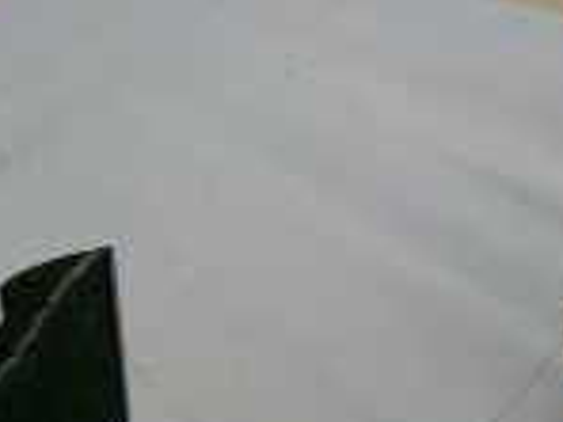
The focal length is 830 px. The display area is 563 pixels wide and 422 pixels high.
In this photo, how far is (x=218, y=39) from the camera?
1.422 feet

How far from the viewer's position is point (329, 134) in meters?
0.351

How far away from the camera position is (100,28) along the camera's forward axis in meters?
0.481

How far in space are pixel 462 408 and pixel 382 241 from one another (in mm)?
78

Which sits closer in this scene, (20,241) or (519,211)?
(519,211)

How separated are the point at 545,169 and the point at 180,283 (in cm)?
14.2

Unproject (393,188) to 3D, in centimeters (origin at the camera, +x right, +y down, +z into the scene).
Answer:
(4.3, -0.8, 31.7)

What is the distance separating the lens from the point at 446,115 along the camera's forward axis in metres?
0.339

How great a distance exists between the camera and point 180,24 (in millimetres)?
458

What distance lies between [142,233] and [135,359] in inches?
2.53

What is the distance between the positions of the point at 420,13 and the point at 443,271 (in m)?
0.165

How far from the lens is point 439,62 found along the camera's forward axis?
0.366 m

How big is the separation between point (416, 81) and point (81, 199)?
155 millimetres

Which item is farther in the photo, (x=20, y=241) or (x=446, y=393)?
(x=20, y=241)

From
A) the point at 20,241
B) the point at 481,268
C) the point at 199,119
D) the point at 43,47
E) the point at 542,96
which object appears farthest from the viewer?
the point at 43,47

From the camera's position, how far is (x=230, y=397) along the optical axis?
0.267m

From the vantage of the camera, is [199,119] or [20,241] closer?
[20,241]

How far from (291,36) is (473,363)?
0.219 metres

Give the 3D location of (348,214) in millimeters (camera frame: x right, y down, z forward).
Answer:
(26, 2, 313)

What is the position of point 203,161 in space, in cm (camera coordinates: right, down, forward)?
(-3.3, -2.1, 36.3)

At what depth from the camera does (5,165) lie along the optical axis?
407 millimetres

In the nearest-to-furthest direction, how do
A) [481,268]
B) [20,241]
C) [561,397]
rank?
[561,397] < [481,268] < [20,241]

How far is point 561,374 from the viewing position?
23.9 centimetres
